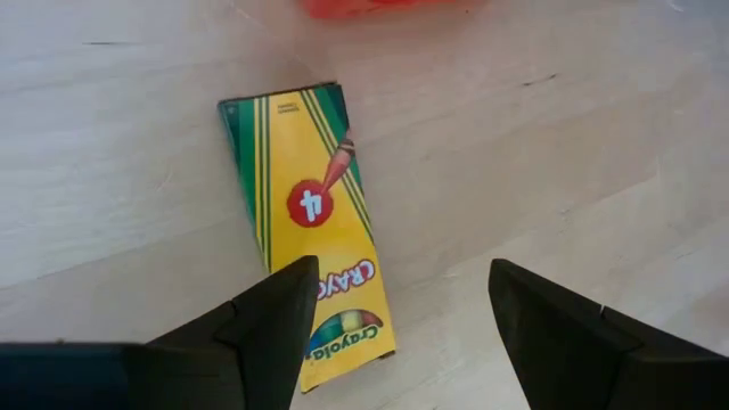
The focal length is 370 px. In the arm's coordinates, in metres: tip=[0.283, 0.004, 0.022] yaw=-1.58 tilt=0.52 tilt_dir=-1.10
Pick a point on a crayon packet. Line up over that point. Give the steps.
Crayon packet: at (287, 125)
Spot straight below the gripper: (367, 256)
Offset right in the image ≈ -0.027 m
Offset up in the image ≈ 0.045 m
Image right, in the arm's axes = (cos(yaw), sin(yaw)) = (cos(-1.58), sin(-1.58)) = (-0.009, -1.000)
Image up, in the arm's axes = (-sin(yaw), cos(yaw)) = (1.000, -0.009)
Move = offset right × image right + offset up × image up = -0.027 × (-0.009, -1.000) + 0.045 × (1.000, -0.009) = (0.045, 0.027) m
Target = tip + move = (0.283, 0.004) + (0.045, 0.027) = (0.328, 0.031) m
Distance to move = √(0.045² + 0.027²) = 0.052 m
Already lined up (within 0.02 m)? 0.052 ≥ 0.02, so no
